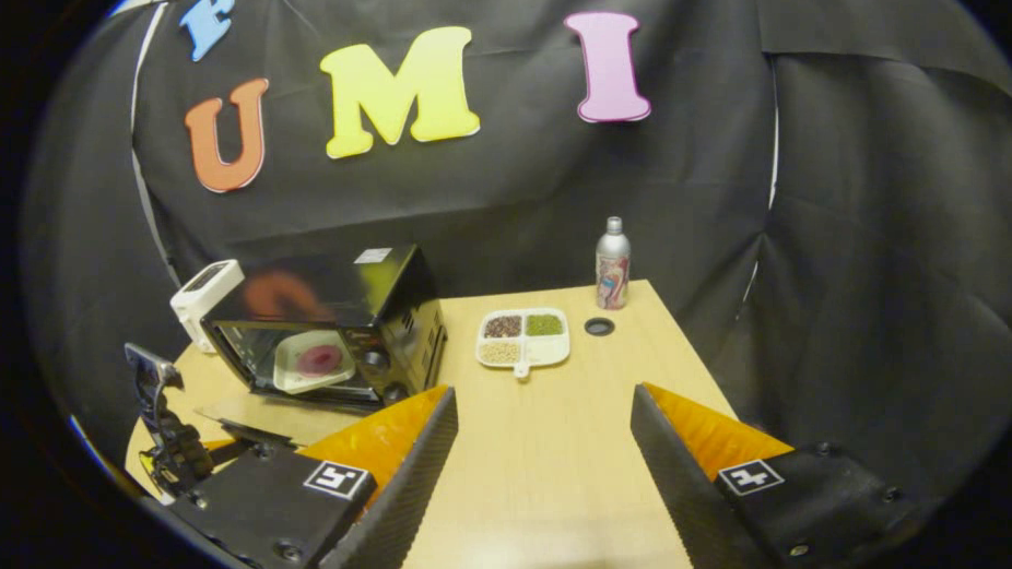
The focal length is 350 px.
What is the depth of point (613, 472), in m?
0.334
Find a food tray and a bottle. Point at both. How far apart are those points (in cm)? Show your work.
Food tray: at (542, 351), depth ≈ 54.5 cm
Bottle: at (615, 250), depth ≈ 60.4 cm
Offset across the image ≈ 22.4 cm
Depth offset = 60.4 - 54.5 = 5.9 cm
Distance = sqrt(offset across the image^2 + depth offset^2) = sqrt(22.4^2 + 5.9^2) = 23.2 cm
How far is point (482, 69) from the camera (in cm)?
62.6
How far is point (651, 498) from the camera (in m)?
0.290
